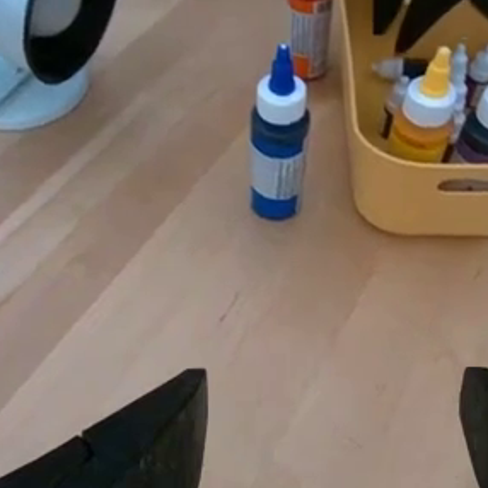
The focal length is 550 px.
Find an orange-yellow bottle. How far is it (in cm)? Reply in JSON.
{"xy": [420, 135], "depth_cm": 31.8}
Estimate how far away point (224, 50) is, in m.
0.473
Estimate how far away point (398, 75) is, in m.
0.439
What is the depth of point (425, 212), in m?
0.339
